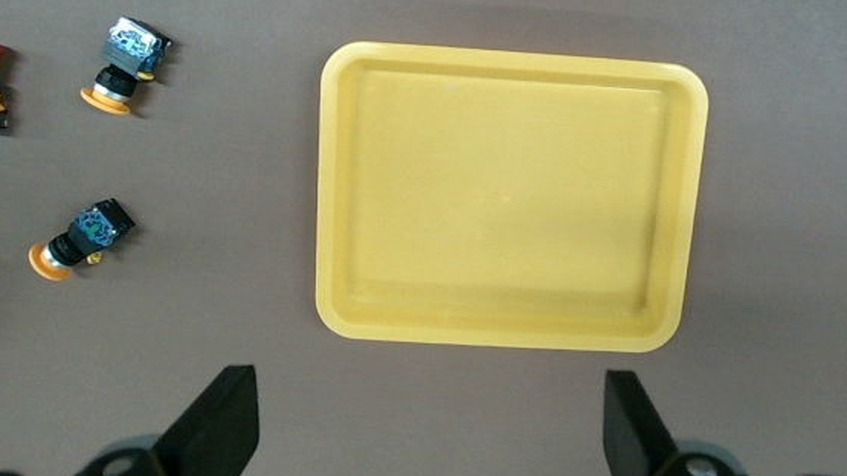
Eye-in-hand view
Operator: From the camera, how far is the tray at <513, 199> (meters)?
Robot: 0.544 metres
Operator: Width across the tray at <513, 199>, please. Report lengths in meters.
Robot: 0.327 metres
